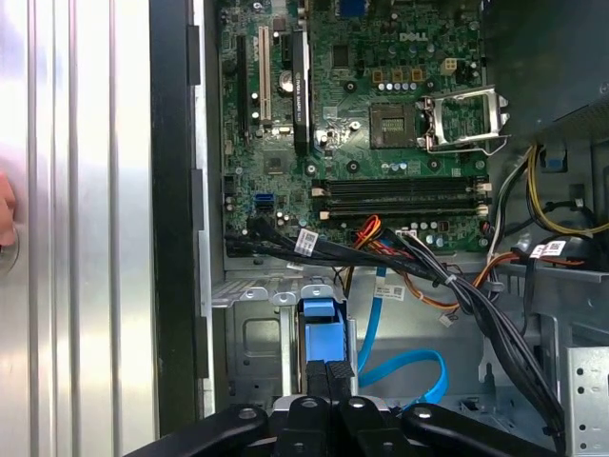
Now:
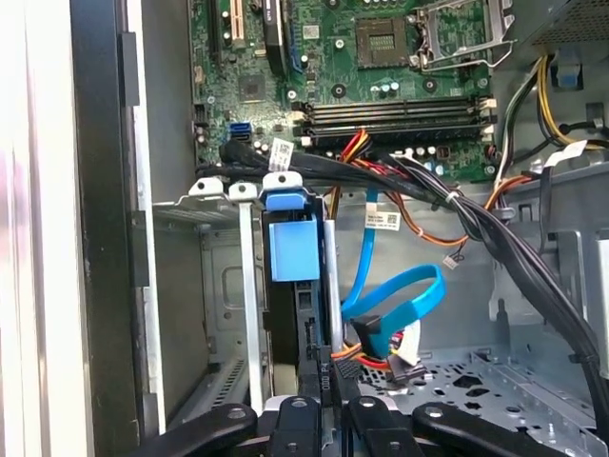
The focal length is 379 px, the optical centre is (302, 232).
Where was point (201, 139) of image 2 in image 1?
[229, 207]
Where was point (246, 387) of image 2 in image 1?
hidden
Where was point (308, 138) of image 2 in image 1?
[326, 212]
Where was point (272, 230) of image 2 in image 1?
[308, 331]
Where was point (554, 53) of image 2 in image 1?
[543, 144]
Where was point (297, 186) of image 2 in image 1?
[329, 296]
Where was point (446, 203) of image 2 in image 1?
[445, 283]
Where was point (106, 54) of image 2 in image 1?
[179, 192]
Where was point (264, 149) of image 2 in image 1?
[285, 219]
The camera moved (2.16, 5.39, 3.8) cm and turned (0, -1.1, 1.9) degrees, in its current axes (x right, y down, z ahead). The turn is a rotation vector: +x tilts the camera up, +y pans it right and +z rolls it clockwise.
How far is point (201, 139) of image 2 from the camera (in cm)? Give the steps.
In image 1: (229, 207)
Lens distortion: small
Without the rotation = (229, 207) rotated by (0, 1.1, -1.9) degrees = (236, 209)
Disparity in y = 209 - 139 = 70 px
Pixels from centre = 209 - 232 = -23 px
Depth = (focal length · move down - pixels from centre · move ahead) / disparity = (379 · 5.39 - (-23) · 3.8) / 70 = (2042.81 - (-87.4)) / 70 = 2130.21 / 70 = 30.4 cm
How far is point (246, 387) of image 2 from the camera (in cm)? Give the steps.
In image 1: hidden, so can't triangulate
Estimated depth ≈ 24.4 cm
